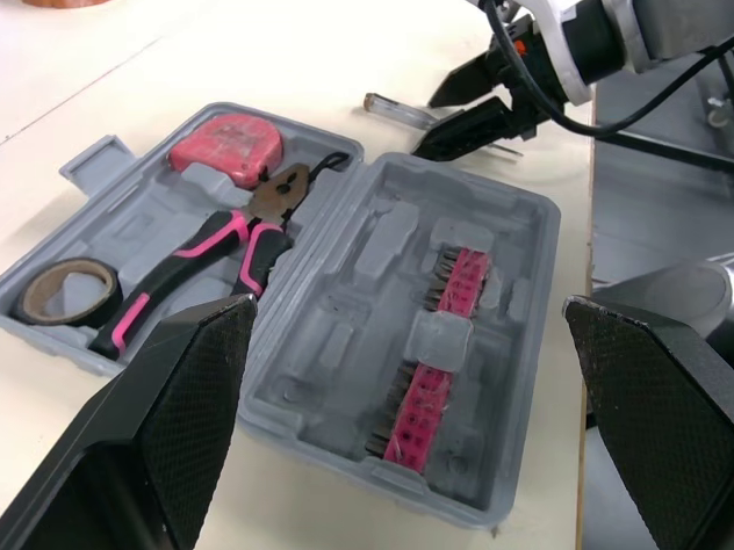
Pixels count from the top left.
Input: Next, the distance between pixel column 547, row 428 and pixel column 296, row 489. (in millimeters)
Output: Around 115 mm, point to point.
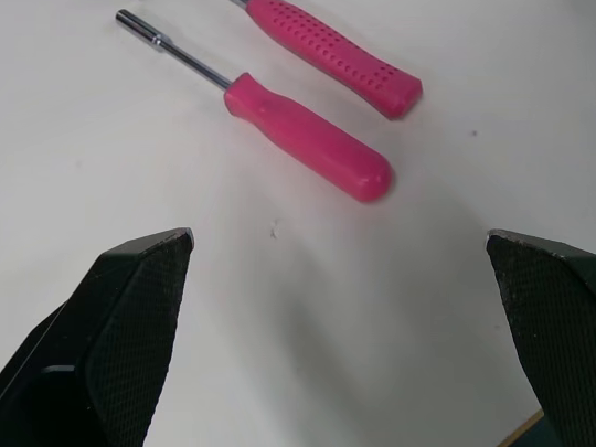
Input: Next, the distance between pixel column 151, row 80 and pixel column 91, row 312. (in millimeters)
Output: Around 187 mm, point to point.
